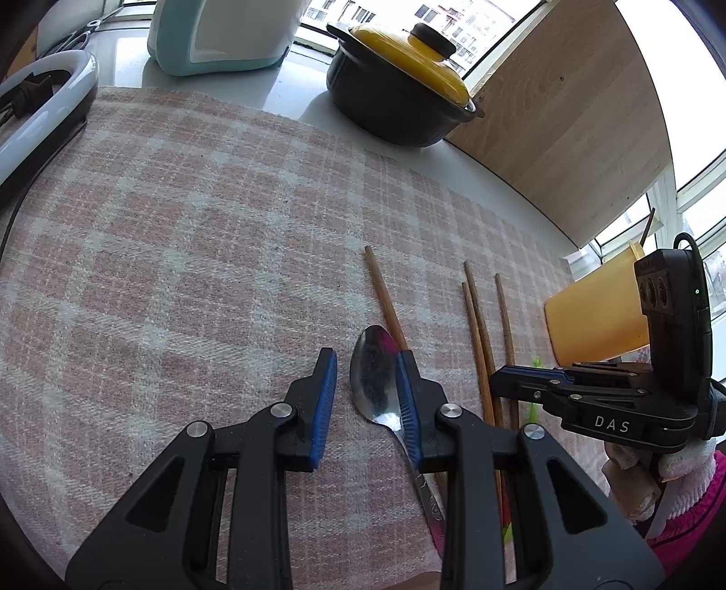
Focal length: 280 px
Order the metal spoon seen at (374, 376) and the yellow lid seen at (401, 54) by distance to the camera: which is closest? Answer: metal spoon
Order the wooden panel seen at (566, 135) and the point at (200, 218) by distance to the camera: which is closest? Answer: point at (200, 218)
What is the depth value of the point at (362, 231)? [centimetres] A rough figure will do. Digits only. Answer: 18
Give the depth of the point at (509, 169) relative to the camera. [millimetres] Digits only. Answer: 392
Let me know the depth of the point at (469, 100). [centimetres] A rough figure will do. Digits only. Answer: 24
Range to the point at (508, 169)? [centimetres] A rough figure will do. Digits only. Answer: 39
